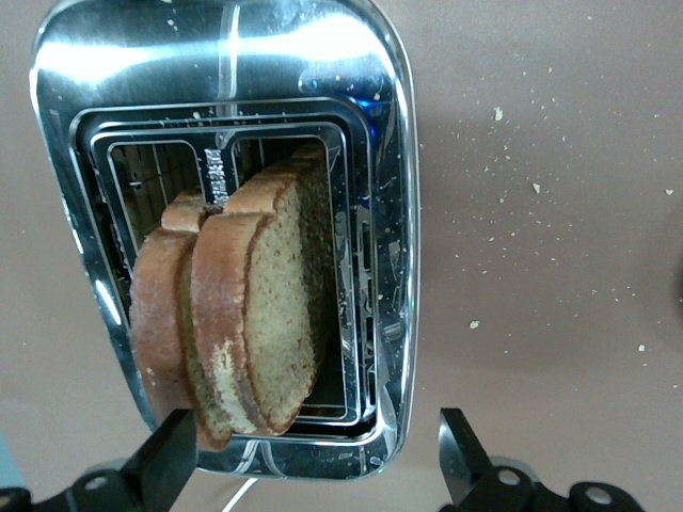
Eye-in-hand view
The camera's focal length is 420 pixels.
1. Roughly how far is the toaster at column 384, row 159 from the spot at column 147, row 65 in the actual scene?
Approx. 9.0 centimeters.
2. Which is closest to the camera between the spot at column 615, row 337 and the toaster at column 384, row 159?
The toaster at column 384, row 159.
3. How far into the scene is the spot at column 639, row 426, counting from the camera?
Approx. 40.9 centimeters.
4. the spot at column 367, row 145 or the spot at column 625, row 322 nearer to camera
The spot at column 367, row 145.
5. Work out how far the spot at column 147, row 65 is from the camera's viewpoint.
Approx. 14.4 centimeters.
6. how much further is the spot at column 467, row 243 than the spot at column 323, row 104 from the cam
Approx. 20.7 centimeters.
